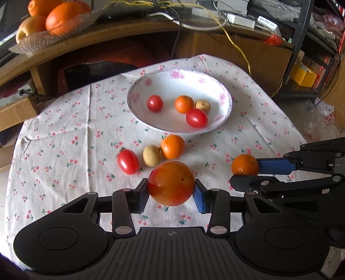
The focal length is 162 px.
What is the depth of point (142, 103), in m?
0.268
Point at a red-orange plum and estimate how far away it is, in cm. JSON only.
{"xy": [171, 183], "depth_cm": 11.8}
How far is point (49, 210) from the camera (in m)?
0.159
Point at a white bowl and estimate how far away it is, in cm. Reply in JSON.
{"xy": [226, 95], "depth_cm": 26.2}
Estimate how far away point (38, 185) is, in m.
0.177
